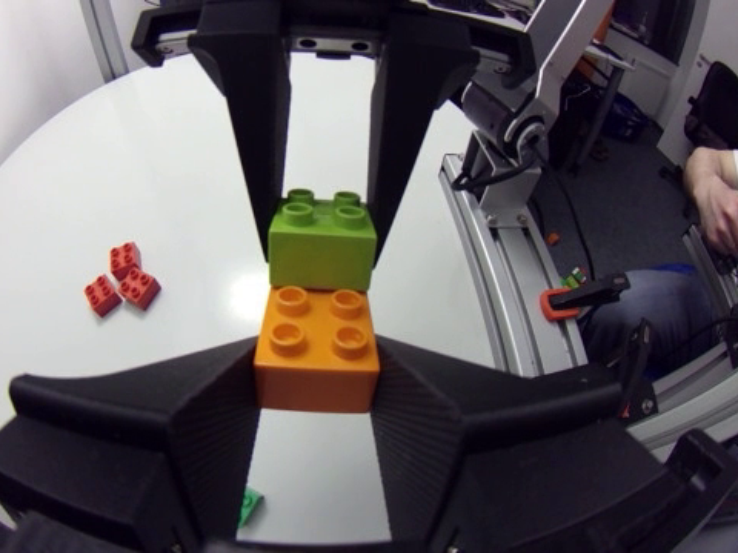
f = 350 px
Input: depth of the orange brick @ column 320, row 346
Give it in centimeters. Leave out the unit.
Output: 8.9
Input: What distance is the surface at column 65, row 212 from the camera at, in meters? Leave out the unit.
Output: 0.345
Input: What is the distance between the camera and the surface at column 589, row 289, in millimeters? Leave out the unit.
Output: 272
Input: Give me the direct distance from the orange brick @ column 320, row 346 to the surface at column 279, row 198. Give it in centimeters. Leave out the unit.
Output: 5.2
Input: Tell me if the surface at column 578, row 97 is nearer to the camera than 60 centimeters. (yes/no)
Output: No
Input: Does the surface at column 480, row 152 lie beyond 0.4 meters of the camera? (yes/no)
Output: No
